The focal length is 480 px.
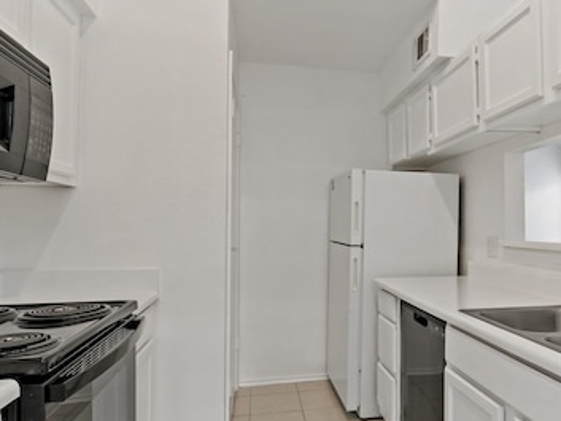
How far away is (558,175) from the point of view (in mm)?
2183

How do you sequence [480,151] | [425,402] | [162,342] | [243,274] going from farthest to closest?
[243,274], [480,151], [162,342], [425,402]

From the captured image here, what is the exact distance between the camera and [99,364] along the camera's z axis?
4.29 feet

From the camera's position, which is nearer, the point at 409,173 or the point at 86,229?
the point at 86,229

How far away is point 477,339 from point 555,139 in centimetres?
109

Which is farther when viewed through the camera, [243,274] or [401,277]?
[243,274]

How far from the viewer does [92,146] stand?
7.66 feet

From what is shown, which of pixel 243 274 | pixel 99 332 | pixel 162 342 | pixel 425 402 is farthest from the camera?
pixel 243 274

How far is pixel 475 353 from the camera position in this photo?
4.65 ft

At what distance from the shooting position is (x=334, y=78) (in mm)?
3743

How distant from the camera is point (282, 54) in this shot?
349 centimetres

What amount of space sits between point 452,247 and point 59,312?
218 centimetres

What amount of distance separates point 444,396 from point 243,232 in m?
2.17

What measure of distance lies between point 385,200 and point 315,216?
35.8 inches

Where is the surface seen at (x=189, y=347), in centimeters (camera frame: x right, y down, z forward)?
(-41, 64, 232)

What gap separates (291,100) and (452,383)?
2.62 metres

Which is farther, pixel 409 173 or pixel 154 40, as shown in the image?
pixel 409 173

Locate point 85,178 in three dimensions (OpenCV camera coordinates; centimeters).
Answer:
(-85, -14, 233)

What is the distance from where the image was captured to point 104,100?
2.34 meters

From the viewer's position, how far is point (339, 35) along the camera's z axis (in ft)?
10.0

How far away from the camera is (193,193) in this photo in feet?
7.68

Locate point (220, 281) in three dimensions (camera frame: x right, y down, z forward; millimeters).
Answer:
(-270, 342, 2336)

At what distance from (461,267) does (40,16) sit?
2.50 m
